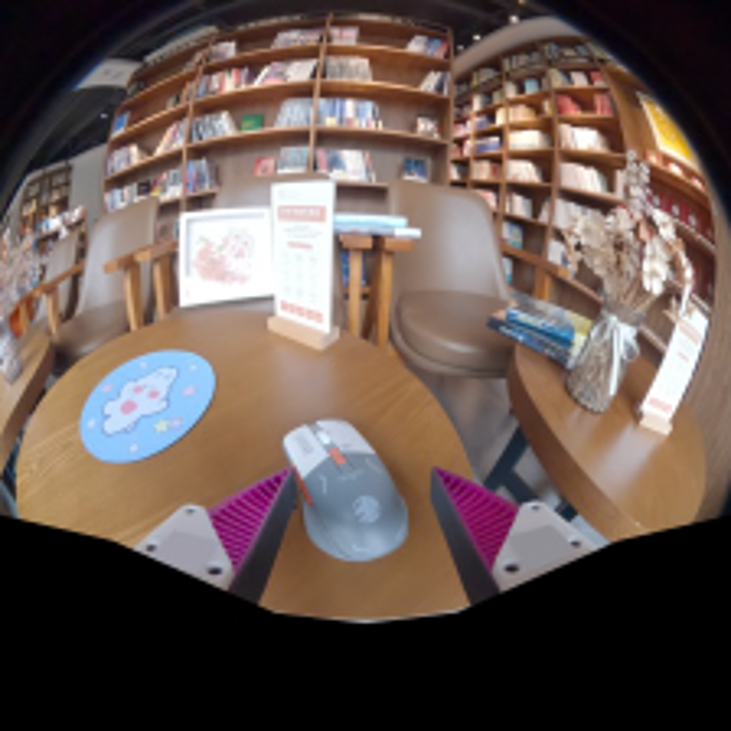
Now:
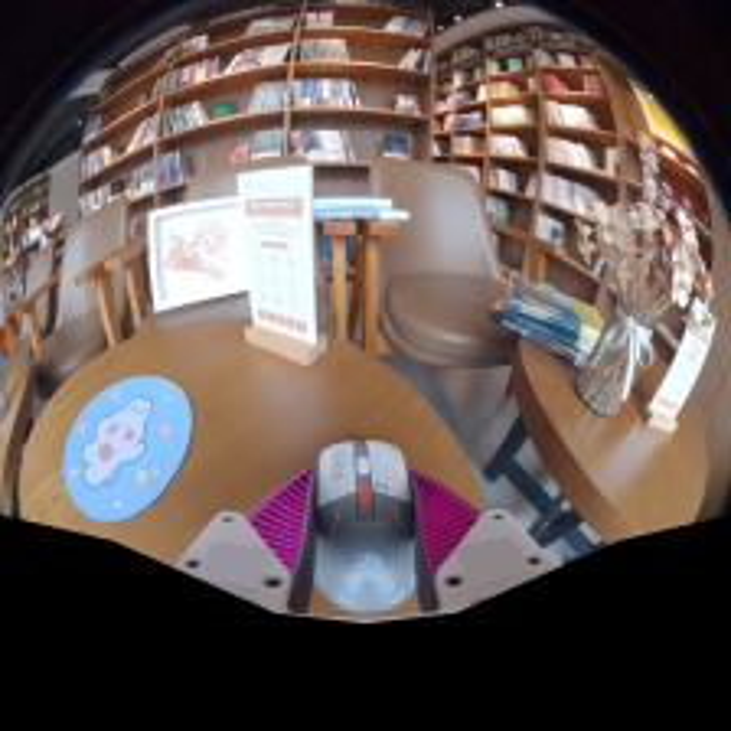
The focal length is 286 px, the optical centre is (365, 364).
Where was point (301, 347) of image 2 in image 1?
[317, 334]
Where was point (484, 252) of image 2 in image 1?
[494, 274]
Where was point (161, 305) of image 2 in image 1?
[187, 300]
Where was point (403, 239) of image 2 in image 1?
[415, 257]
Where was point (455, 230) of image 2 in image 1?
[466, 251]
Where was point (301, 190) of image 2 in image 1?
[325, 201]
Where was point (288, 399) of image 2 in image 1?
[302, 375]
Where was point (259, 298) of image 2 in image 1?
[283, 292]
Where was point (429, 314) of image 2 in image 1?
[436, 326]
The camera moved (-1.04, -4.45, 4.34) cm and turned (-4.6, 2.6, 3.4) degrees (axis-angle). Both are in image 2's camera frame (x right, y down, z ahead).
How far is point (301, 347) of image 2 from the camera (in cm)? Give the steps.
Match in image 1: (317, 334)
Lens distortion: small
Corrected for the turn = (317, 334) rotated by (4.6, -2.6, -3.4) degrees = (300, 314)
Parallax in y = 314 − 347 = -33 px
Pixels from centre = 314 − 364 = -50 px
Depth = (focal length × move down − pixels from centre × move ahead) / parallax = (286 × (-4.45) − (-50) × 4.34) / (-33) = (-1272.7 − (-217)) / (-33) = -1055.7 / (-33) = 32.0 cm
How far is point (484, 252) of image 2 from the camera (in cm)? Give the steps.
Match in image 1: (494, 274)
Lens distortion: too large to triangulate
Depth by eye ≈ 93.8 cm
